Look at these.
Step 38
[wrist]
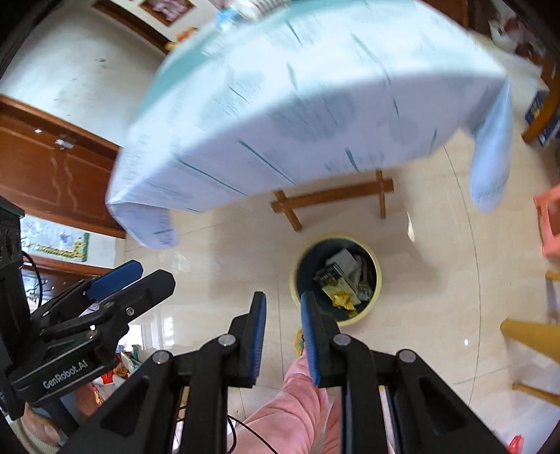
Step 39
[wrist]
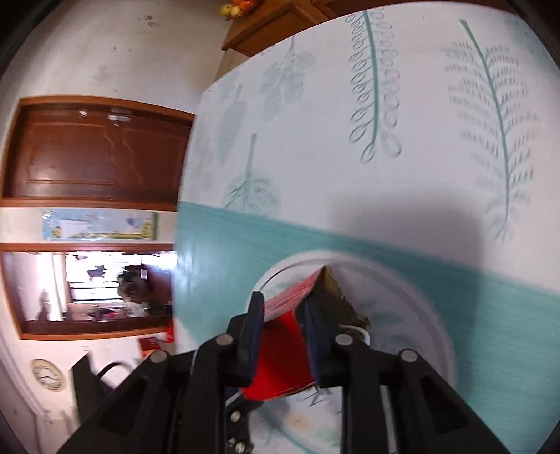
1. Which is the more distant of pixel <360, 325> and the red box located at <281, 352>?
pixel <360, 325>
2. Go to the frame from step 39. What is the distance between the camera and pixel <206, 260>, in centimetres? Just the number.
29.0
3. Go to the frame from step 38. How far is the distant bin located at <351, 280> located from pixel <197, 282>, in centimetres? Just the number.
79.4
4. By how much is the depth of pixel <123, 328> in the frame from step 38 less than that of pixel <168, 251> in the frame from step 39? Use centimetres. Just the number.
174.8
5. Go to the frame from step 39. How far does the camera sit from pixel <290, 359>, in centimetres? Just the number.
9.6
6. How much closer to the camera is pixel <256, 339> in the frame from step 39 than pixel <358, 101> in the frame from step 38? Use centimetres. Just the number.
8.9
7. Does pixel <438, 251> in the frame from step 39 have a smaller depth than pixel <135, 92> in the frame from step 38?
yes
